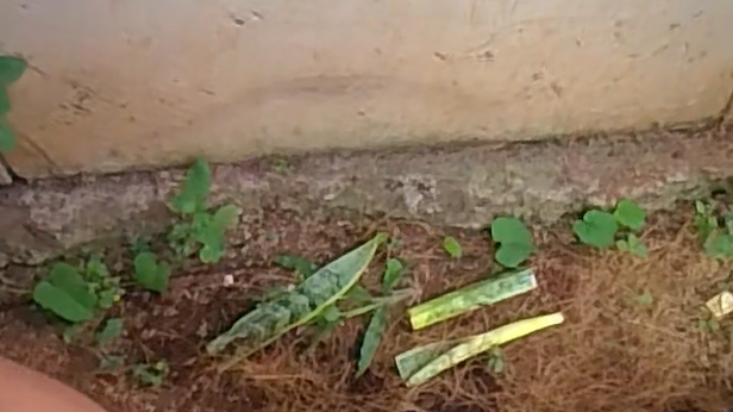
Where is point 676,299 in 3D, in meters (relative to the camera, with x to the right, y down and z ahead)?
(0.245, 0.074, 0.599)

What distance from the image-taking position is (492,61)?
0.56 metres

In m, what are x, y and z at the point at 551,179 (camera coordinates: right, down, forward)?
(0.153, -0.022, 0.624)

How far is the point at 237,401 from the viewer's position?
0.59m

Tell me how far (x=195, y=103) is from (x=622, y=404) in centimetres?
39.1

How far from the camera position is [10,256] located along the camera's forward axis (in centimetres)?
65.1

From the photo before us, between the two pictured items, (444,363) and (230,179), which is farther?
(230,179)

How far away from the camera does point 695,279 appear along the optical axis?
610mm

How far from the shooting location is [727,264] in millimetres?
608

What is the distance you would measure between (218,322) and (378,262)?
0.14 meters

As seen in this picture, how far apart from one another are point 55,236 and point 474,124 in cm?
36.7

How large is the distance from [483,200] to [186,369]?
27.7 cm

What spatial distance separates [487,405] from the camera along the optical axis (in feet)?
1.85

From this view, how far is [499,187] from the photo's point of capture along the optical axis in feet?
2.06

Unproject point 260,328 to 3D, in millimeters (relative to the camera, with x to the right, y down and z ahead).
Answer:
(-86, 99, 613)

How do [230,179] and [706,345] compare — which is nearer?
[706,345]

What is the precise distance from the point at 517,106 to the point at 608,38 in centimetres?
9.0

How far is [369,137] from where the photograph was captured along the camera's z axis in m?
0.62

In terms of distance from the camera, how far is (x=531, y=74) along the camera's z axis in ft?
1.89

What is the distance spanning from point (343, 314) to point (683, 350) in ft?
0.87
